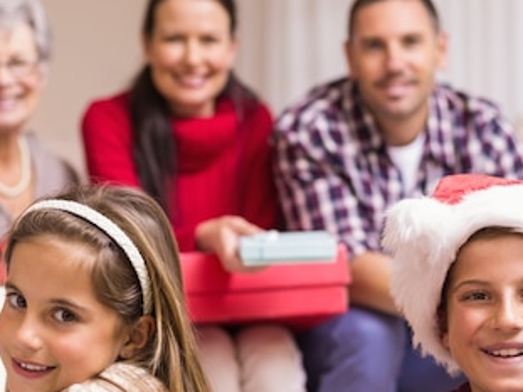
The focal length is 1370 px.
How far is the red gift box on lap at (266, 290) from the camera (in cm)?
250.4
